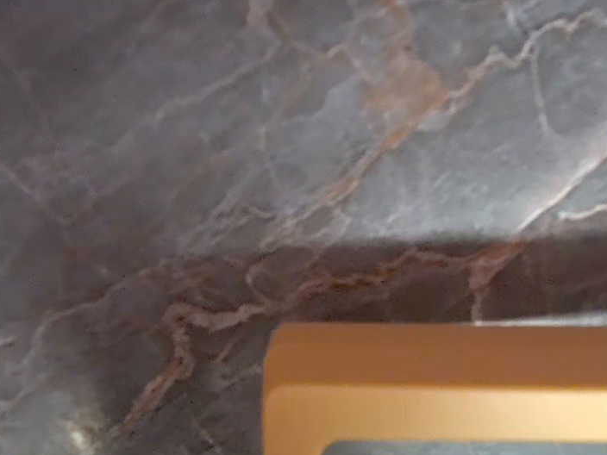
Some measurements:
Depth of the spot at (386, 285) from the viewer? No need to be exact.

approximately 9 centimeters

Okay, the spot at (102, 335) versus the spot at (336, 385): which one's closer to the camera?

the spot at (336, 385)

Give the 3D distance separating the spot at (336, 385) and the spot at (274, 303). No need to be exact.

approximately 3 centimeters

